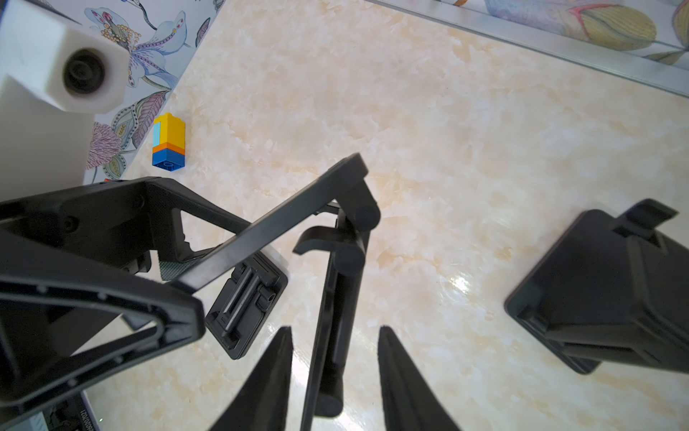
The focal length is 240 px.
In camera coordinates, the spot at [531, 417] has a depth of 20 centimeters.
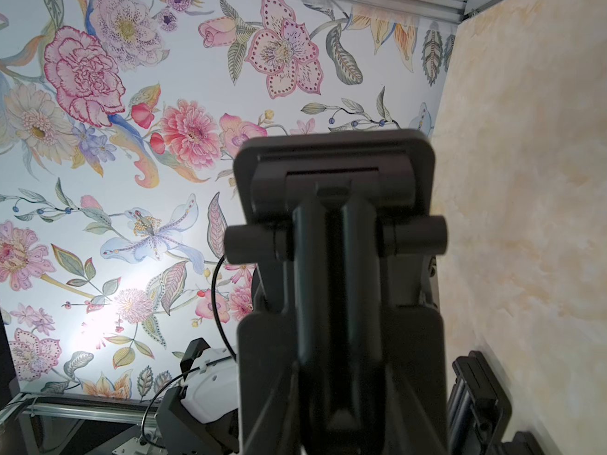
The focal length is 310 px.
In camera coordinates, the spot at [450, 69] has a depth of 48 centimeters.
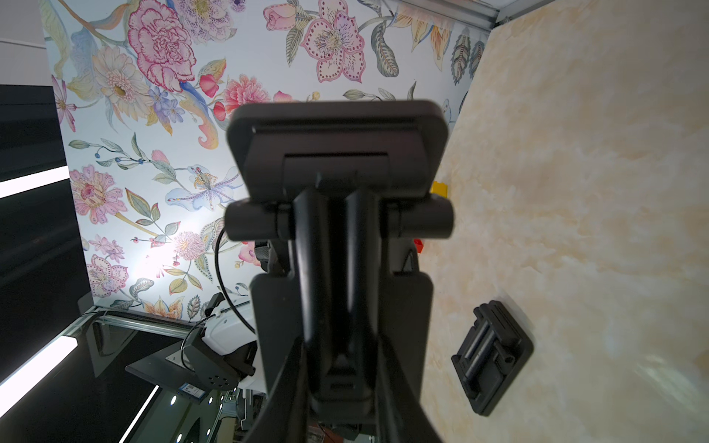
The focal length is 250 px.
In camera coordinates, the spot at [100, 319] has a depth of 83 centimeters.
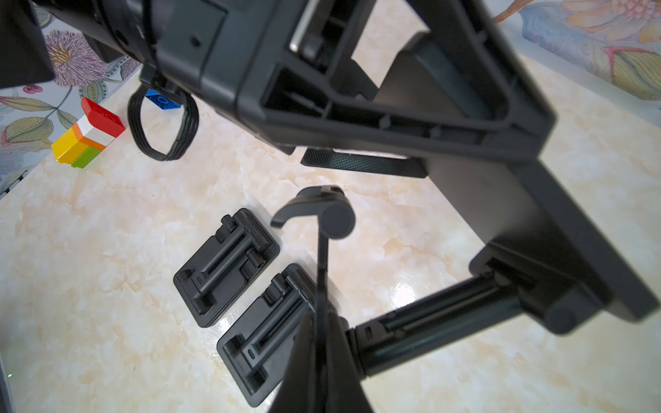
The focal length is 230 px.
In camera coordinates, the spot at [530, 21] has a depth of 27 centimeters.
